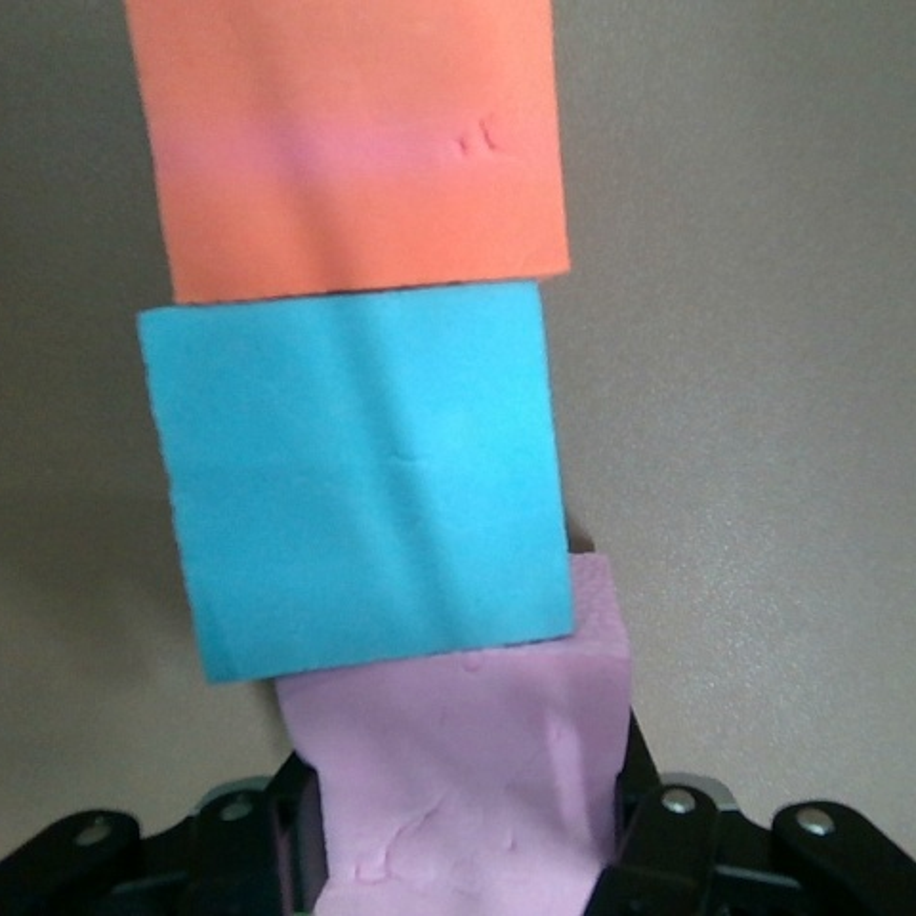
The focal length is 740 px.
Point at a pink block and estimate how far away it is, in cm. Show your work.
Position in the image: (470, 764)
Edges: (322, 778), (626, 726)
Size in pixels = √((626 - 322)² + (778 - 726)²) = 308 px
Physical size ≈ 5.0 cm
Distance = focal length × physical size / size in pixels = 740 × 5.0 / 308 = 12.0 cm
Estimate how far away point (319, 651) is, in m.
0.112
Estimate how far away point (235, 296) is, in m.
0.110
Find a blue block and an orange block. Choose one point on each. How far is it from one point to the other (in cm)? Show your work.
Blue block: pixel (359, 449), depth ≈ 10.9 cm
Orange block: pixel (346, 144), depth ≈ 10.9 cm
Gap in the image plane ≈ 4.5 cm
Depth gap = 10.9 - 10.9 = 0.0 cm
Total distance = √(gap in the image plane² + depth gap²) = √(4.5² + 0.0²) = 4.5 cm
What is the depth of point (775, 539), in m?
0.184
